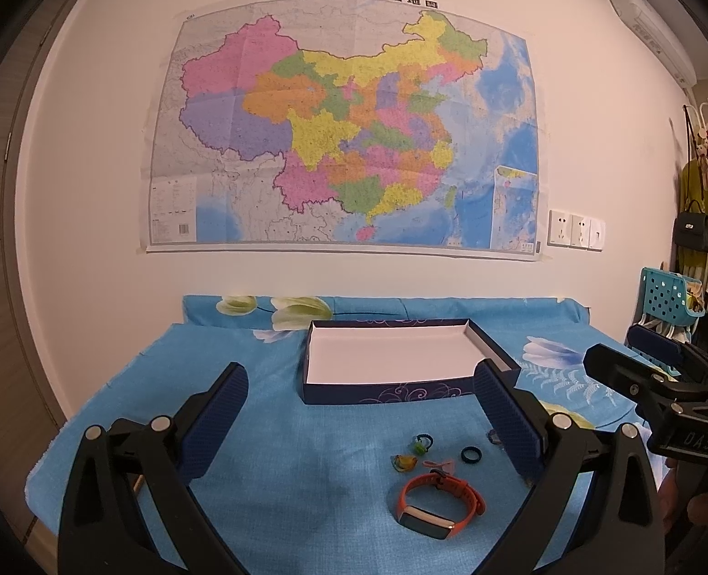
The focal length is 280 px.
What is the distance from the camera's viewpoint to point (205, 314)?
0.534 meters

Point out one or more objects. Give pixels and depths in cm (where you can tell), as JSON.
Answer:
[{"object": "orange wristband watch", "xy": [442, 501], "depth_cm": 18.2}, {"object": "dark ring", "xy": [471, 455]}, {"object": "teal basket rack", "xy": [668, 300]}, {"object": "shallow dark-blue box", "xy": [385, 391], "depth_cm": 31.6}, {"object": "large map", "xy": [344, 136], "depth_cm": 48.3}]

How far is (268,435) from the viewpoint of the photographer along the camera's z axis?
10.13 inches

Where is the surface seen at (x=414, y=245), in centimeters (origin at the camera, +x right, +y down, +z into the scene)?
(12.1, -8.5, 55.2)

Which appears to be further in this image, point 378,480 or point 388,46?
point 388,46

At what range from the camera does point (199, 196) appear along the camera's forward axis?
1.631ft

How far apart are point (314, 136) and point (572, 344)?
2.171ft

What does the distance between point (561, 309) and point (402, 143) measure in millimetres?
570

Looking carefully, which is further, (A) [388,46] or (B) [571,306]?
(B) [571,306]

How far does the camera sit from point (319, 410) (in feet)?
0.998

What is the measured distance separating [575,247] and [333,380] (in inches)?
27.15

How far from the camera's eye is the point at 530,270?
0.582m

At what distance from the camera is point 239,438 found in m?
0.245

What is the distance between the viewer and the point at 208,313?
0.534 metres

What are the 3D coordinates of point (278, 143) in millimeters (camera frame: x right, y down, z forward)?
(-147, -279, 482)

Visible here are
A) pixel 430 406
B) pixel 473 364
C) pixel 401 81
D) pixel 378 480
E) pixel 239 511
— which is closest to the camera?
pixel 239 511

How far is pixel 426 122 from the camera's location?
1.577 feet

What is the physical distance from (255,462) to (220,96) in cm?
63.7
